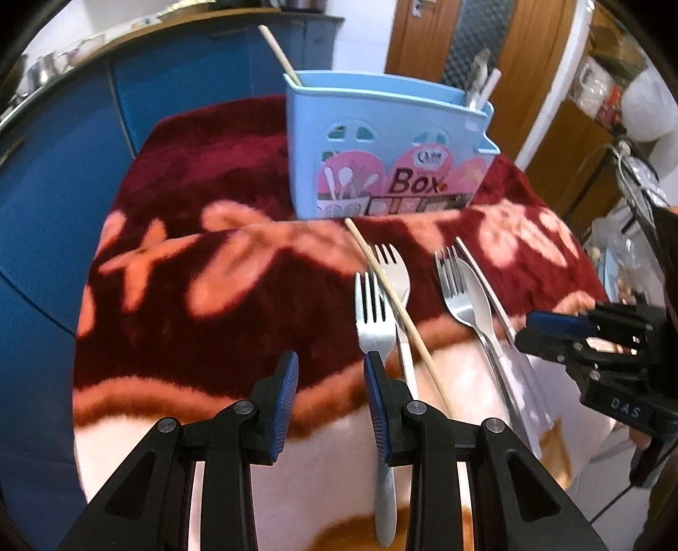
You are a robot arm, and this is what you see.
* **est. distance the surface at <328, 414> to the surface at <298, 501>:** 5.4 centimeters.
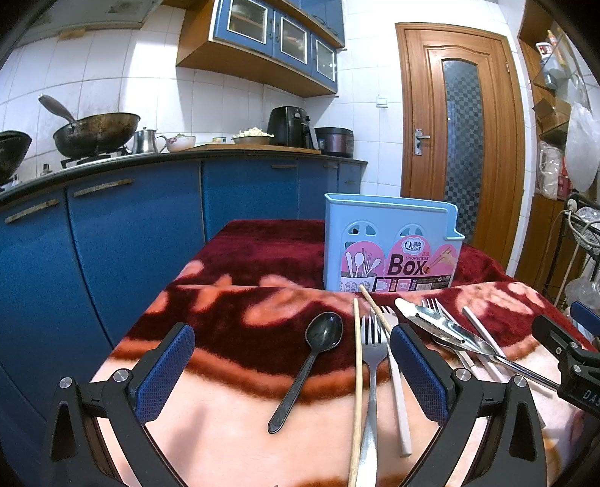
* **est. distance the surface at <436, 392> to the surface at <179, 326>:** 11.3 centimeters.
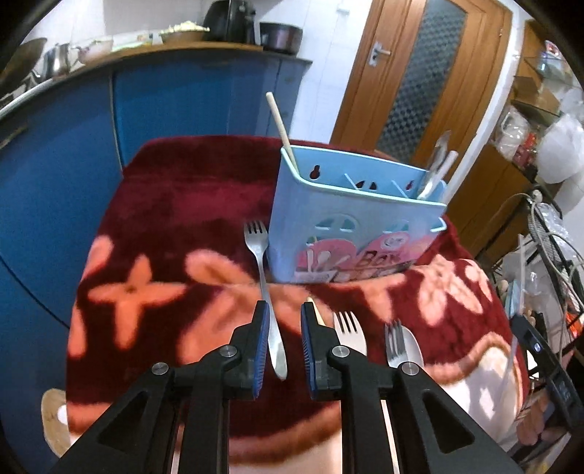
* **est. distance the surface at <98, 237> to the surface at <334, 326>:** 26.8 centimeters.
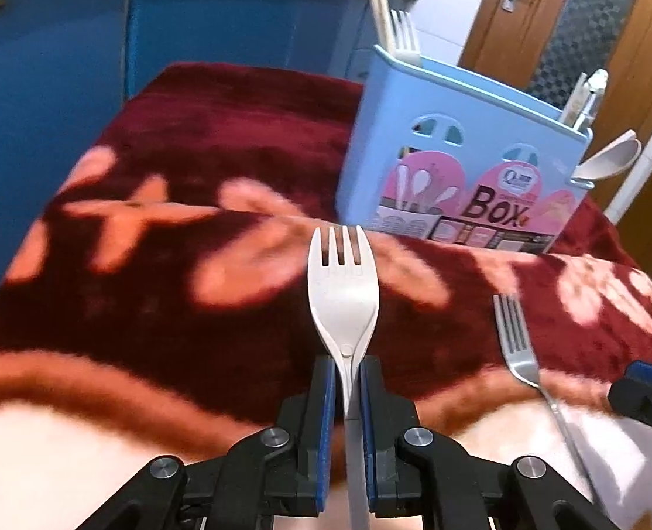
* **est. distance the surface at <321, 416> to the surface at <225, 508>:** 3.7 centimeters.
